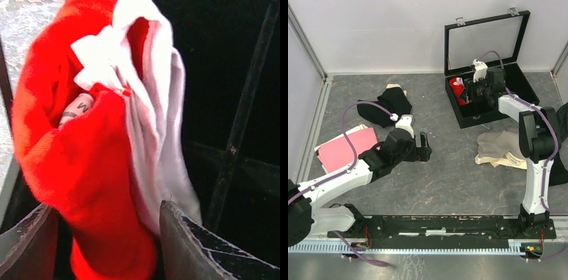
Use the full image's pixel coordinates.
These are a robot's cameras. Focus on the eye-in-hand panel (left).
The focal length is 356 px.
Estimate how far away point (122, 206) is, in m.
0.132
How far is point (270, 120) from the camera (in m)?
0.203
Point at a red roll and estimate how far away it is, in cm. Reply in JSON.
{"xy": [94, 150], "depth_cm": 11.5}
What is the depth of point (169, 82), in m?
0.127
